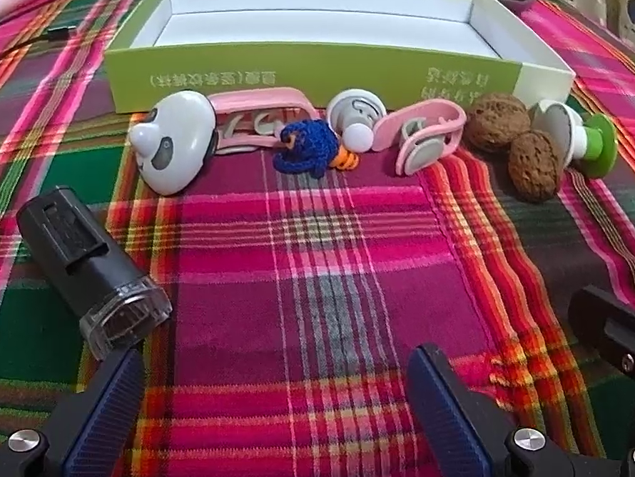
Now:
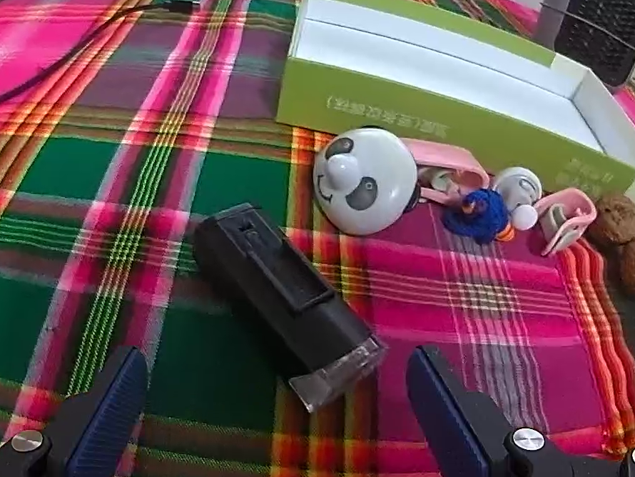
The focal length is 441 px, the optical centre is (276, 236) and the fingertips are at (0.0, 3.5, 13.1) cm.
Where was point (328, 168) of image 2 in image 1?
[131, 139]
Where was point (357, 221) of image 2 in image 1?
[162, 180]
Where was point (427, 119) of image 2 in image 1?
[251, 70]
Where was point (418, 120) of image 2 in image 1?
[240, 73]
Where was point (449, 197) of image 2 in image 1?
[276, 138]
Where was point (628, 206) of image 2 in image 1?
[505, 102]
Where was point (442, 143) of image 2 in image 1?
[269, 88]
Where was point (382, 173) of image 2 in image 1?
[179, 131]
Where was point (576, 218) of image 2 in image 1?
[437, 126]
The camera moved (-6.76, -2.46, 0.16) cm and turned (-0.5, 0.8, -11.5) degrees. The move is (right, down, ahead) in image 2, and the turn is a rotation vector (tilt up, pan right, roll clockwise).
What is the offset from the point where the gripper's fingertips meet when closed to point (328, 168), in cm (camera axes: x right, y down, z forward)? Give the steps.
Match in image 1: (131, 139)
Lens distortion: small
Corrected for the turn = (131, 139) rotated by (0.5, -0.8, 11.5) degrees = (147, 107)
Parallax in x = 147 - 328 = -181 px
Pixels from centre = 147 - 276 = -129 px
Depth = (focal length × move right - pixels from centre × move ahead) / parallax = (441 × (-6.76) - (-129) × 0.16) / (-181) = (-2981.16 - (-20.64)) / (-181) = -2960.52 / (-181) = 16.4 cm
Right of the camera = (x - centre x) × depth / focal length = (328 - 276) × 16.4 / 441 = 1.9 cm
Down from the camera = (y - centre y) × depth / focal length = (168 - 236) × 16.4 / 441 = -2.5 cm
From the fingertips = (right, down, depth) - fingertips = (1.9, -2.5, 16.4) - (0.0, 3.5, 13.1) = (1.9, -6.0, 3.3) cm
Between the fingers? no
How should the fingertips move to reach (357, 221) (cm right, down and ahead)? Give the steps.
Match in image 1: (162, 180)
Lens distortion: small
Corrected for the turn = (162, 180) rotated by (0.5, -0.8, 11.5) degrees = (169, 154)
Parallax in x = 169 - 357 = -188 px
Pixels from centre = 169 - 276 = -107 px
Depth = (focal length × move right - pixels from centre × move ahead) / parallax = (441 × (-6.76) - (-107) × 0.16) / (-188) = (-2981.16 - (-17.12)) / (-188) = -2964.04 / (-188) = 15.8 cm
Right of the camera = (x - centre x) × depth / focal length = (357 - 276) × 15.8 / 441 = 2.9 cm
Down from the camera = (y - centre y) × depth / focal length = (221 - 236) × 15.8 / 441 = -0.5 cm
From the fingertips = (right, down, depth) - fingertips = (2.9, -0.5, 15.8) - (0.0, 3.5, 13.1) = (2.9, -4.0, 2.7) cm
Between the fingers? no
